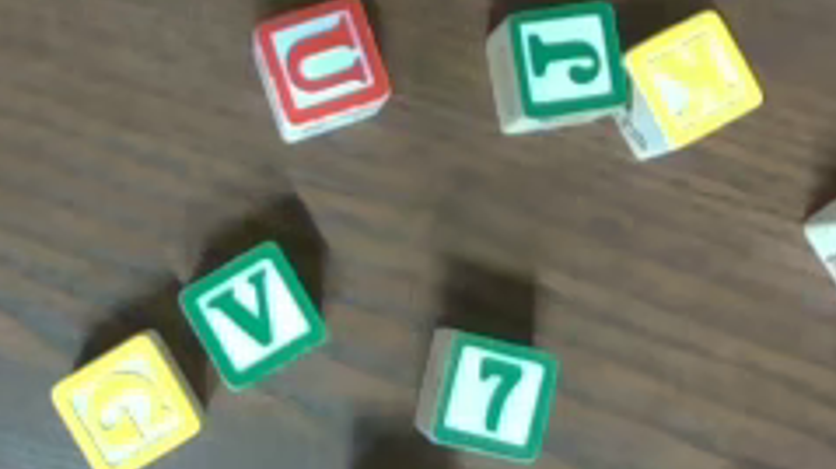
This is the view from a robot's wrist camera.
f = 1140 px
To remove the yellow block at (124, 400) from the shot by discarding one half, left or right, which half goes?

Left.

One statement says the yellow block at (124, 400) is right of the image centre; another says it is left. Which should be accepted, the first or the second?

The second.

